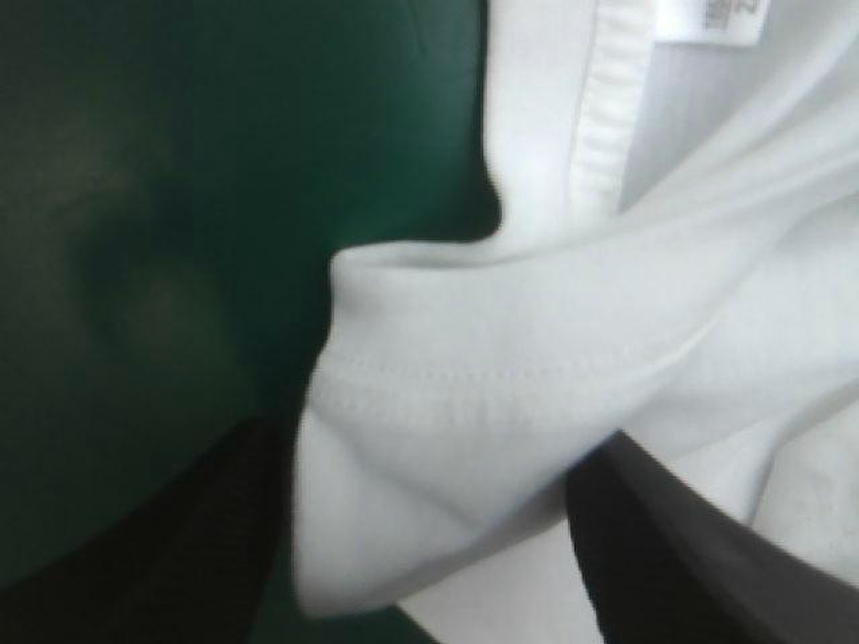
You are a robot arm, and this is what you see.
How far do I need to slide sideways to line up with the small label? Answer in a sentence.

Measured left/right from the fingertips, the small label sits 3.7 centimeters to the right.

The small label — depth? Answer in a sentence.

The small label appears at a camera distance of 9.8 centimeters.

